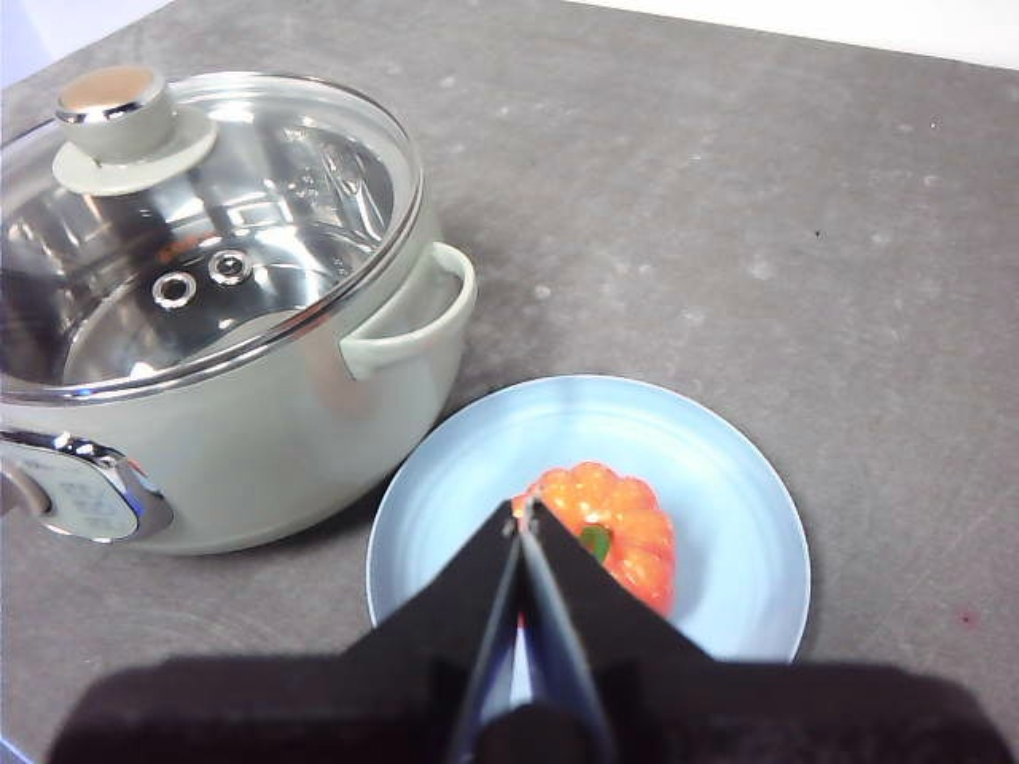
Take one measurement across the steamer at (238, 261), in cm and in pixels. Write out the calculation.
Real size ≈ 25.5 cm
Endpoints: (238, 72), (238, 549)
Size in pixels = 549 − 72 = 477 px
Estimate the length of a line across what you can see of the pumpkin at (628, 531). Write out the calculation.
Real size ≈ 6.7 cm
Endpoints: (545, 473), (674, 563)
Size in pixels = √((674 − 545)² + (563 − 473)²) = 157 px
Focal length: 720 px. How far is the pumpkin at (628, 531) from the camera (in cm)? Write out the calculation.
Distance = focal length × real size ÷ size in pixels = 720 × 6.7 ÷ 157 = 30.7 cm
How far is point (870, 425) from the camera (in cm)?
39.1
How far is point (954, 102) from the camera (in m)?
0.589
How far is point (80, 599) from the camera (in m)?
0.362
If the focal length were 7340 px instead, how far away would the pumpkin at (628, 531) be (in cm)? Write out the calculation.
Distance = focal length × real size ÷ size in pixels = 7340 × 6.7 ÷ 157 = 313.2 cm
